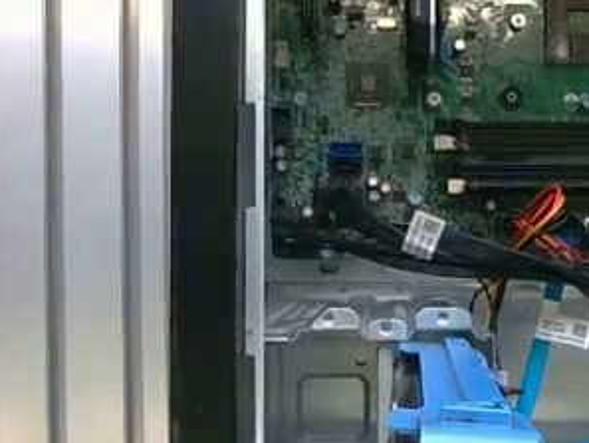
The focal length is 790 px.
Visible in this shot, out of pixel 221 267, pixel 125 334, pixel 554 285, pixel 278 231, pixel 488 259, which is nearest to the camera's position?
pixel 221 267

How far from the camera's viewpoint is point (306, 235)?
35.7 centimetres

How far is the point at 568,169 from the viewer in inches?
14.43

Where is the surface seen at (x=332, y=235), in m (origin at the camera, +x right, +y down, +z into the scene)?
(0.017, 0.006, 0.344)

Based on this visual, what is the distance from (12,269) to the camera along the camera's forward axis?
42.9cm

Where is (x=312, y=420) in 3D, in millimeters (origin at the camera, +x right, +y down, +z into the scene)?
(10, 101, 404)

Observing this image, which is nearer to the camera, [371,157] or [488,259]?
[488,259]

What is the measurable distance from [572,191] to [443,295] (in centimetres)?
8.1

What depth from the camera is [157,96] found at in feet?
1.384

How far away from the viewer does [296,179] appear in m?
0.392

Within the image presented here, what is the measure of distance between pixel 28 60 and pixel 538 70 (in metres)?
0.262

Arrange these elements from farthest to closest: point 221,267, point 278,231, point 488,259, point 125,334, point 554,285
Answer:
1. point 125,334
2. point 278,231
3. point 554,285
4. point 488,259
5. point 221,267

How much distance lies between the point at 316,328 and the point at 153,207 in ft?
0.640

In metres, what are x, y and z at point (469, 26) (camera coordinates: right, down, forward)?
(0.087, -0.097, 0.384)

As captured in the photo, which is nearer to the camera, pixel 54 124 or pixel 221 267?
pixel 221 267

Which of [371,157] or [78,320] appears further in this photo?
[78,320]

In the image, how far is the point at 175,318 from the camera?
238 millimetres

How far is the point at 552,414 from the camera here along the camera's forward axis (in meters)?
0.393

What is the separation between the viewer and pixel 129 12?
426 millimetres

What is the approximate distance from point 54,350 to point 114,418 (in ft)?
0.152

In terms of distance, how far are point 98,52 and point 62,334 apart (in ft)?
0.482

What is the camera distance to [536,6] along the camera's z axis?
0.380m

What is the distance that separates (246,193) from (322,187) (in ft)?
0.392
